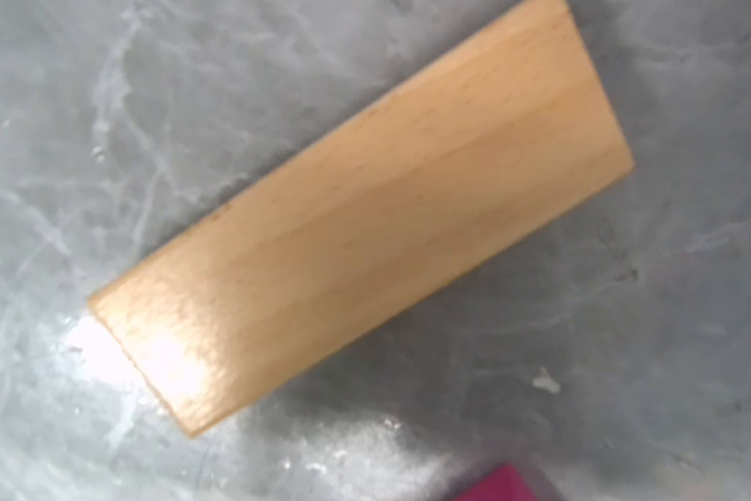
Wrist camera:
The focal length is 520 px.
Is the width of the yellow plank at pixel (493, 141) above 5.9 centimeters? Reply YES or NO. NO
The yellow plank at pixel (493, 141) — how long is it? 8.8 centimeters
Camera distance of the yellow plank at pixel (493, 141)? 8.2 centimeters
